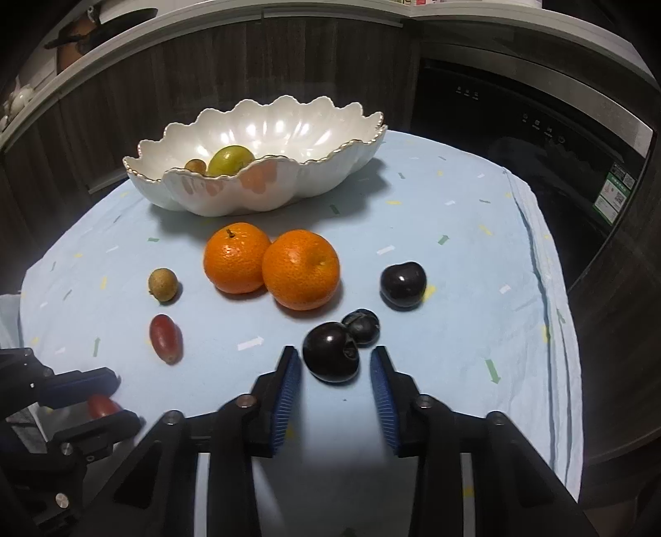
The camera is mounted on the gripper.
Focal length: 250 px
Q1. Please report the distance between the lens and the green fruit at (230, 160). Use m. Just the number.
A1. 0.191

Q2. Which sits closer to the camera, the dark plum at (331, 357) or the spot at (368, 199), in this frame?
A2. dark plum at (331, 357)

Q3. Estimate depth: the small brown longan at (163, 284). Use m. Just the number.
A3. 0.137

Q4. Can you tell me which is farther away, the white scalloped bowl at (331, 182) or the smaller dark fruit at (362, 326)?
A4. white scalloped bowl

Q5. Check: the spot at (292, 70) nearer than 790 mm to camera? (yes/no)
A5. yes

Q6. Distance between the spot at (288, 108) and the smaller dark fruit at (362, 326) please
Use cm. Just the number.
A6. 34.6

